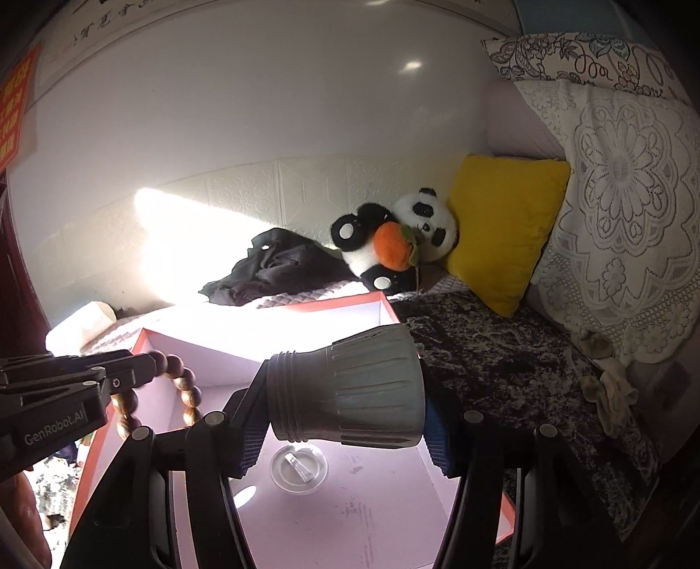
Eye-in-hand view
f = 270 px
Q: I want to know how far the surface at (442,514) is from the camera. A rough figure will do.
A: 20 cm.
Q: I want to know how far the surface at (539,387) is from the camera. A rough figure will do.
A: 34 cm.
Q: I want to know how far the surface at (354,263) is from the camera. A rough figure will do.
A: 64 cm.
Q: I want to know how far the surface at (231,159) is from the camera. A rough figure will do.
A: 57 cm.
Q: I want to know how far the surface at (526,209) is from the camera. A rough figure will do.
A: 47 cm.
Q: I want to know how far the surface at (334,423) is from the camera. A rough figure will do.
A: 9 cm.
